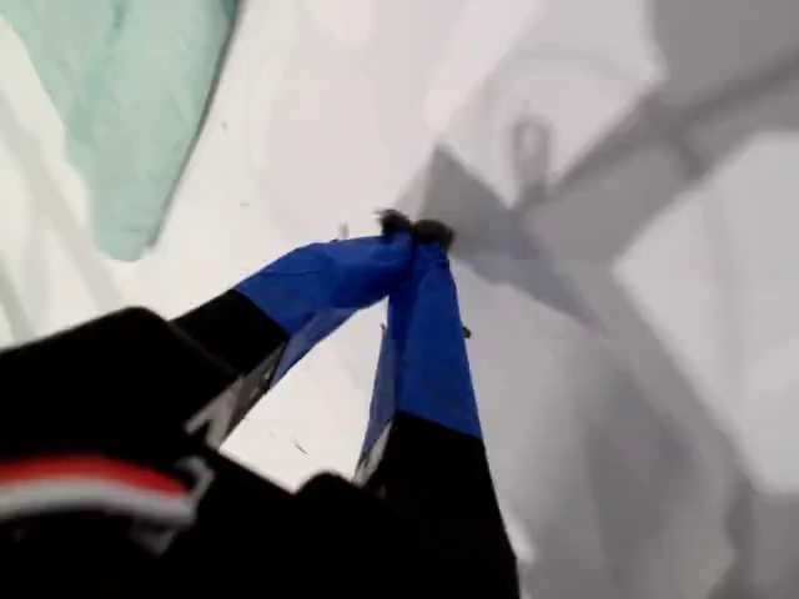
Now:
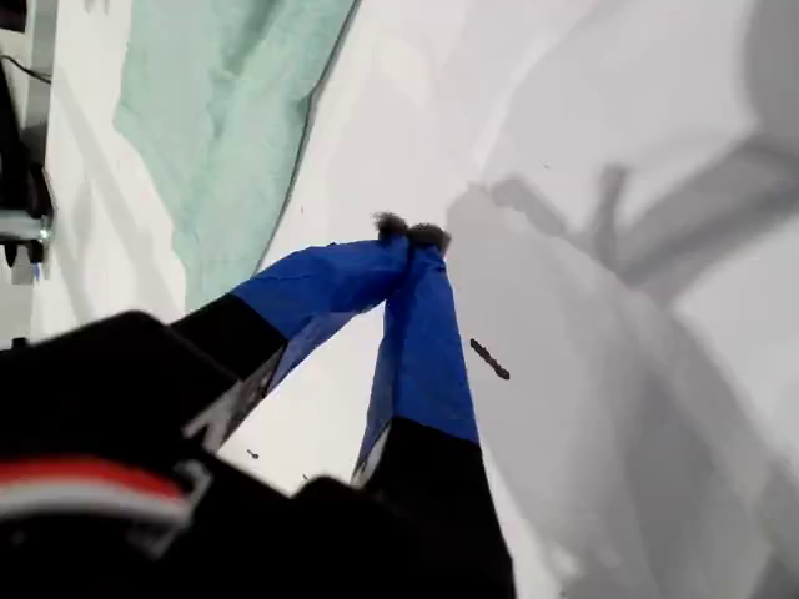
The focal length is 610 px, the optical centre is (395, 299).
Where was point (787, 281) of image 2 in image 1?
out of view
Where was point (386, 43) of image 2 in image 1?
out of view
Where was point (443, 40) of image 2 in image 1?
out of view
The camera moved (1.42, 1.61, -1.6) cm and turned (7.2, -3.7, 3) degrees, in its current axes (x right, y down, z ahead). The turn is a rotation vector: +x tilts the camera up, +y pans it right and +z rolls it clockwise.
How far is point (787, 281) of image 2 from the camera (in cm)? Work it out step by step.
In image 1: out of view, so can't triangulate
Depth: about 12.4 cm
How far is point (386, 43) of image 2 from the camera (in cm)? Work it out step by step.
In image 1: out of view, so can't triangulate
Depth: about 20.0 cm
